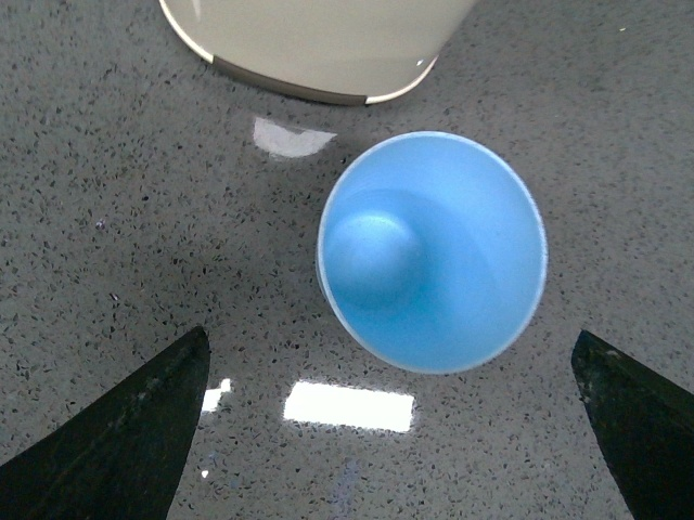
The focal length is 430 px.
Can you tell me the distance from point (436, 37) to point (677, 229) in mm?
207

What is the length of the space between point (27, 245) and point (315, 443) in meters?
0.154

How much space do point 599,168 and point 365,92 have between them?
0.153 meters

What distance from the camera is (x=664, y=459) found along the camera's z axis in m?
0.075

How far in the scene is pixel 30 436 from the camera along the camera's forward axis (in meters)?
0.178

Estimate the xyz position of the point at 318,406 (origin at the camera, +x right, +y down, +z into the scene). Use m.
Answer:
(-0.014, 0.067, 0.207)

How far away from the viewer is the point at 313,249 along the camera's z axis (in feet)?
0.695

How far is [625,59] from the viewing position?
266mm

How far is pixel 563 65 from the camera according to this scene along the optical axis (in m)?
0.255

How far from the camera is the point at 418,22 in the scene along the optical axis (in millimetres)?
146

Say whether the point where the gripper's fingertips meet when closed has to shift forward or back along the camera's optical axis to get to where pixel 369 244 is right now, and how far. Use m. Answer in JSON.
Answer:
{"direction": "forward", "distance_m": 0.107}

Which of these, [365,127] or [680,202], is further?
[680,202]

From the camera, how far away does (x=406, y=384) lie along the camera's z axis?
0.218m

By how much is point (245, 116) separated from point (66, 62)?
80 millimetres

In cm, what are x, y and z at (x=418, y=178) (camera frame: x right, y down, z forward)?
(2.8, -3.4, 16.9)

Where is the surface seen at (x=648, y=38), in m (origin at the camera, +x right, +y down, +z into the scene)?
(0.191, -0.144, 0.272)

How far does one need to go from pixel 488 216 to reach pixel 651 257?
6.39 inches

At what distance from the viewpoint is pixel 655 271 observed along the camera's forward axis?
256 mm

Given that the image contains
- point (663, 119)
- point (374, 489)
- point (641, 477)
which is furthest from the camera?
point (663, 119)

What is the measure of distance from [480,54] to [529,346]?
0.540ft

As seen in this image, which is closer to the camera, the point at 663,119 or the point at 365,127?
the point at 365,127

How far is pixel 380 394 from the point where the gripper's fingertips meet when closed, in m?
0.120

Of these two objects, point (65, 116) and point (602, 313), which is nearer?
point (65, 116)

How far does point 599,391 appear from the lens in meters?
0.091

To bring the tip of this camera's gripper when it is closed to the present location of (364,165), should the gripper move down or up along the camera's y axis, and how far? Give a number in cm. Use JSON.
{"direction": "up", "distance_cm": 5.5}

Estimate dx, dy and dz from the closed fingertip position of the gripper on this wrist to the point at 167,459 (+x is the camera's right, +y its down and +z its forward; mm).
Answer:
(-44, 16, -19)

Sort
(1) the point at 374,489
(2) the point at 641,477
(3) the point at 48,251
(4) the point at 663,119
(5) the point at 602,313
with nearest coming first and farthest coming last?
(2) the point at 641,477 < (3) the point at 48,251 < (1) the point at 374,489 < (5) the point at 602,313 < (4) the point at 663,119
